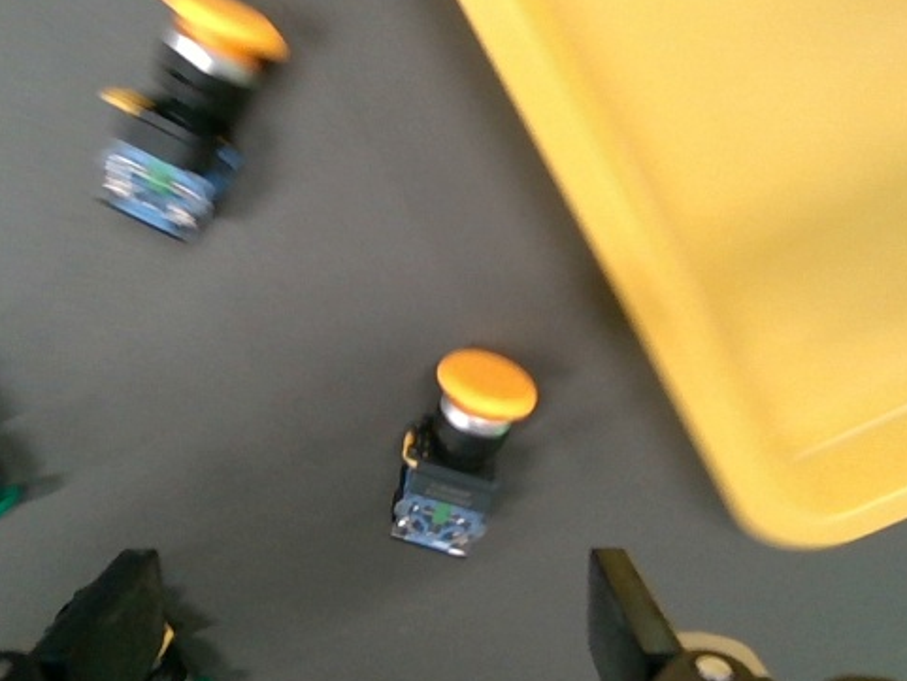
For the orange-yellow button at (481, 382), is its width over 24 mm? Answer yes or no. -> Yes.
Compute the depth of the yellow tray in camera coordinates. (Unit: mm) Just the number. -> 248
How distant is the orange-yellow button at (481, 382) from the yellow tray at (749, 59) in mm? Just the number. -> 146
